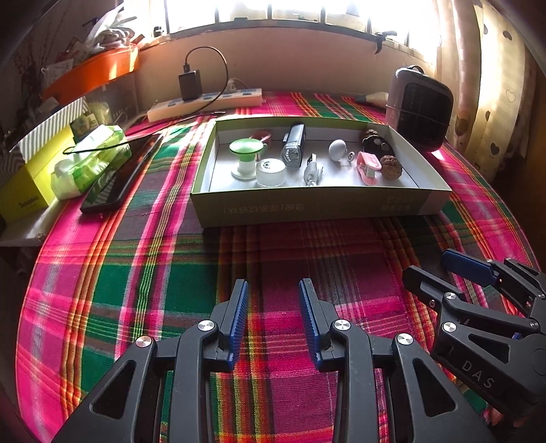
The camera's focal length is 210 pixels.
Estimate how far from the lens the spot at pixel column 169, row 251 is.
Estimated at 15.2 cm.
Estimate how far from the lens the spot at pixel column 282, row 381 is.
Estimated at 9.7 cm.
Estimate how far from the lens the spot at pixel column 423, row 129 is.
Estimated at 24.2 cm.
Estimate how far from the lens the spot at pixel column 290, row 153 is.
Estimated at 20.5 cm.
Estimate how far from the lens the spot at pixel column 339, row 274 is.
Estimated at 14.1 cm.
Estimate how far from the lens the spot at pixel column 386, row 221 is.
Estimated at 17.2 cm.
